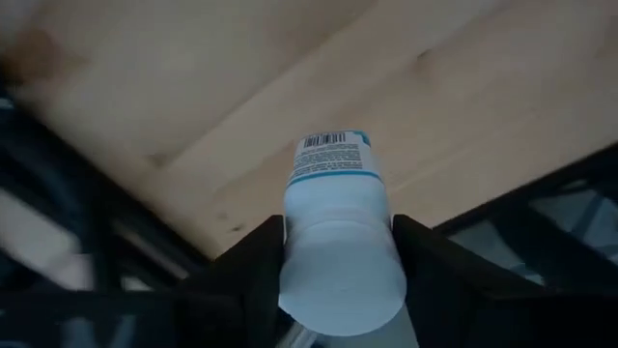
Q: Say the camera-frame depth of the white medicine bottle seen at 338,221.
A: ~8.8 cm
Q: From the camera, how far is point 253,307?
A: ~6.6 cm
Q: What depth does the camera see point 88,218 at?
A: ~28.8 cm
